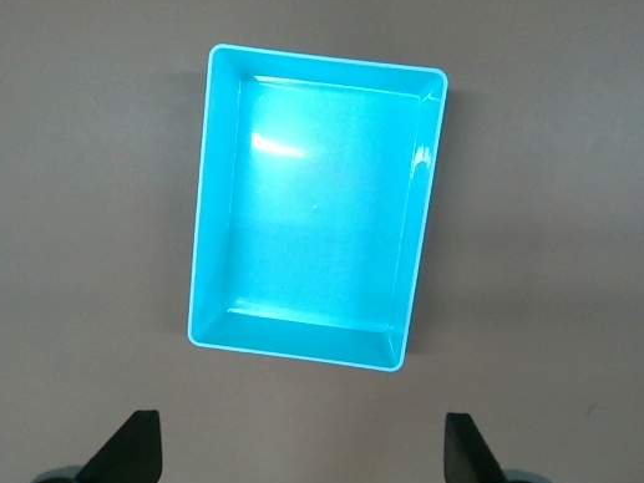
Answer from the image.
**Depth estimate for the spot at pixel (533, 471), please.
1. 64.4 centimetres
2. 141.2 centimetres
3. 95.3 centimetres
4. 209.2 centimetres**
1

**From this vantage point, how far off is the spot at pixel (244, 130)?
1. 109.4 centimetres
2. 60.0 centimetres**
2

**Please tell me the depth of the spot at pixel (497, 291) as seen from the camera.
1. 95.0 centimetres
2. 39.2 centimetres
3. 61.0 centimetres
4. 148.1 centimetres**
3

